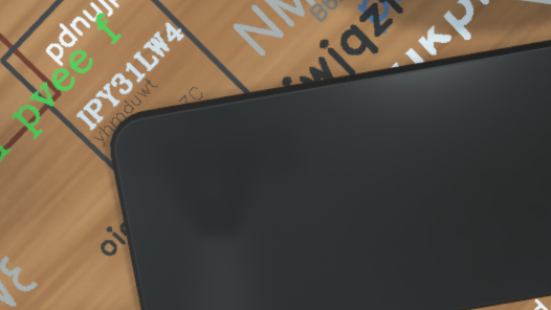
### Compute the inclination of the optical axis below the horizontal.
80°

